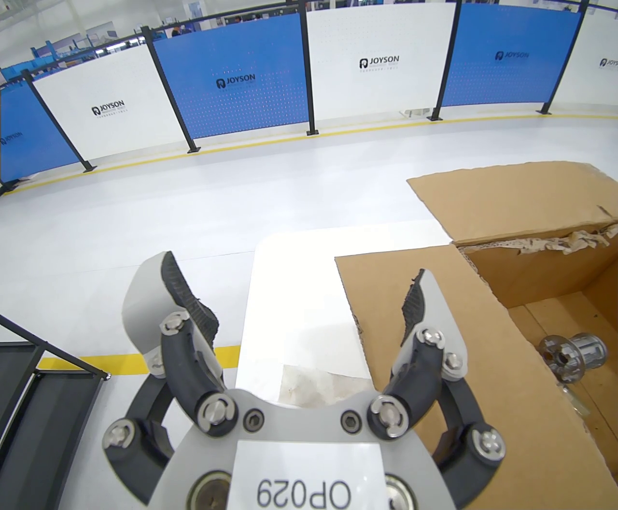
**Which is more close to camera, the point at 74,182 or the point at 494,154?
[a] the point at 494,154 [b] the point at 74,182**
a

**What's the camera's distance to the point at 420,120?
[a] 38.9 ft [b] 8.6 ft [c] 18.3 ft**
b

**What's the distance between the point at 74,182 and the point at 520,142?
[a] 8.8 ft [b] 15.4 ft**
b

